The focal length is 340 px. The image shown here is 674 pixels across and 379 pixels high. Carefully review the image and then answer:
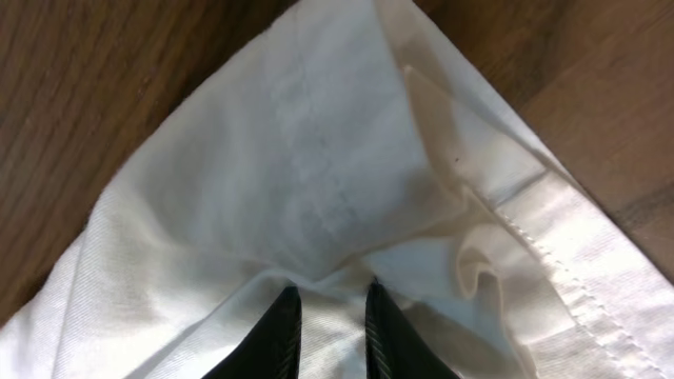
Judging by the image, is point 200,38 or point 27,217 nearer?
point 200,38

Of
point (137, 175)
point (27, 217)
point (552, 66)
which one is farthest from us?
point (27, 217)

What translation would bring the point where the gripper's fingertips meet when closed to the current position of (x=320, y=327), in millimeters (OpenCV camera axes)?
(-4, 5, 3)

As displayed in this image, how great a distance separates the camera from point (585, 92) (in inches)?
2.82

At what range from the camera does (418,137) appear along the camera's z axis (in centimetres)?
7.6

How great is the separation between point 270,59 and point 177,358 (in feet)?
0.32

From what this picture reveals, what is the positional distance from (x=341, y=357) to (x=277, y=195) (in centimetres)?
5.4

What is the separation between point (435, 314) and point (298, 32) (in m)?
0.08

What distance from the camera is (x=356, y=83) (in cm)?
7.5

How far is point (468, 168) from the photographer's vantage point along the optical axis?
7.9cm

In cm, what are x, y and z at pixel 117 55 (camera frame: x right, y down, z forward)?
(-5.8, -3.6, 9.1)

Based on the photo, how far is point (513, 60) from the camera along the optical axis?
73 millimetres

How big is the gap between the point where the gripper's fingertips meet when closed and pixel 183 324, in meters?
0.05

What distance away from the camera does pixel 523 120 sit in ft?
0.25

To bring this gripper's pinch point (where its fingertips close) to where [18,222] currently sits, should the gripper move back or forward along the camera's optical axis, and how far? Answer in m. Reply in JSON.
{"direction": "forward", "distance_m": 0.023}

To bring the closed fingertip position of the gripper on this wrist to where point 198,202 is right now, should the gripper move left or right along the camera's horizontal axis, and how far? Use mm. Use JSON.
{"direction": "left", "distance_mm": 36}

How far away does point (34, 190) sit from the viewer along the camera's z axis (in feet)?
0.37

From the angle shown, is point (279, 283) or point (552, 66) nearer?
point (552, 66)

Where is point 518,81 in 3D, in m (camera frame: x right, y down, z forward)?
(0.040, -0.023, 0.074)

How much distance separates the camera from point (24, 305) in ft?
0.43

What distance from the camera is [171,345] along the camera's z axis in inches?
4.25

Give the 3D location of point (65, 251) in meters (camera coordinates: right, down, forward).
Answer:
(-0.093, 0.022, 0.117)

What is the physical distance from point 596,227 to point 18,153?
0.544 feet

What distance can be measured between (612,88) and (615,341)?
63 mm

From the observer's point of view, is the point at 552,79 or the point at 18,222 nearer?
the point at 552,79

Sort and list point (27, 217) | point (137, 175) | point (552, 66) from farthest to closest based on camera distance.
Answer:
point (27, 217) → point (137, 175) → point (552, 66)

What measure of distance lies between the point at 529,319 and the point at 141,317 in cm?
11.1
